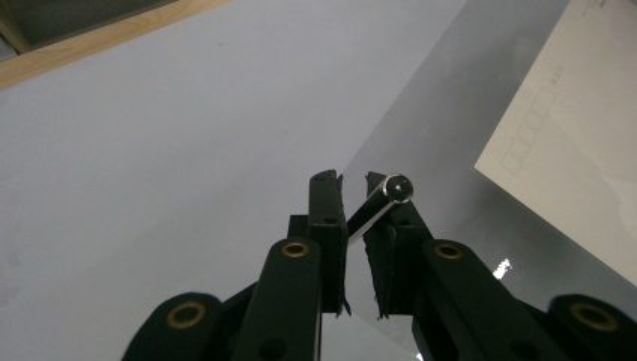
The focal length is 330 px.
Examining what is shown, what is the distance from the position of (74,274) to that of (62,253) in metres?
0.018

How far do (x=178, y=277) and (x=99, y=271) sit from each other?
0.161 ft

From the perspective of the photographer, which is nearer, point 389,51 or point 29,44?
point 389,51

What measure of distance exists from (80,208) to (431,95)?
28.9 centimetres

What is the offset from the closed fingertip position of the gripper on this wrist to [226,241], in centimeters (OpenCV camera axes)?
(-7.1, 3.2, 10.1)

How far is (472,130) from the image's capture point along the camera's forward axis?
0.269m

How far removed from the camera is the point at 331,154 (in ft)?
0.833

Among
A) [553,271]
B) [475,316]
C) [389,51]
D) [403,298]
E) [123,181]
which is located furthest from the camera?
[389,51]

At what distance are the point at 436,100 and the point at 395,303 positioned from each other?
0.804ft

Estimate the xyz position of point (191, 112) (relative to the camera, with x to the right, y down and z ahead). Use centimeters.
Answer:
(-10.6, -5.7, 27.0)

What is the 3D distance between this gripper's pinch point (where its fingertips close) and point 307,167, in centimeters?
13.5

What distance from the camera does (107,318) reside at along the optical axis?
188mm

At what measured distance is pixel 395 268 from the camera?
0.077 metres

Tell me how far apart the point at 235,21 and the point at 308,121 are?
15.3cm

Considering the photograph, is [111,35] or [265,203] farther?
[111,35]

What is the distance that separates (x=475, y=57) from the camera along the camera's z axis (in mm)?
317

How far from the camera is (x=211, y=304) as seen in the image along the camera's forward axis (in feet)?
0.197

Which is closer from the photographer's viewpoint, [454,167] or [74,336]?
[74,336]

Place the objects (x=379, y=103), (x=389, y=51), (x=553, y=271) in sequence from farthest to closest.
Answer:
(x=389, y=51), (x=379, y=103), (x=553, y=271)

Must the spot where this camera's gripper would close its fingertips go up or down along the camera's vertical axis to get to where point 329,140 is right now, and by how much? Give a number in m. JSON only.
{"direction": "up", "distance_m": 0.039}

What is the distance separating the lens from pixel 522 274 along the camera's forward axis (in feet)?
0.700

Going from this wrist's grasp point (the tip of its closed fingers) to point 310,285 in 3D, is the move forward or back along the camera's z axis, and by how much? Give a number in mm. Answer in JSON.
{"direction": "back", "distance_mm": 51}

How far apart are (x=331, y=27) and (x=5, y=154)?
0.979 feet

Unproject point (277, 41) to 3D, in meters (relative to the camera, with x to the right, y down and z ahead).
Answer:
(-0.041, -0.138, 0.322)

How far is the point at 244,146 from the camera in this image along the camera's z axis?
25.4 cm

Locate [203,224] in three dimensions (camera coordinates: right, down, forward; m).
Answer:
(-0.078, 0.030, 0.220)

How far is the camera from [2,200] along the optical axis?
0.223 metres
